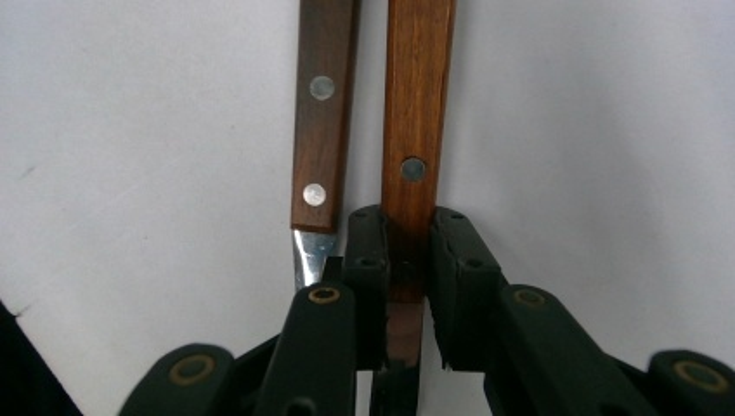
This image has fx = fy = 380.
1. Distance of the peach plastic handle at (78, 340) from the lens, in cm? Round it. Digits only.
Can't see any peach plastic handle.
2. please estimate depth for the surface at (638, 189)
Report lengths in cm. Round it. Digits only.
11
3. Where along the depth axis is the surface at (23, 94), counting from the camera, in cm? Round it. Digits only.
10
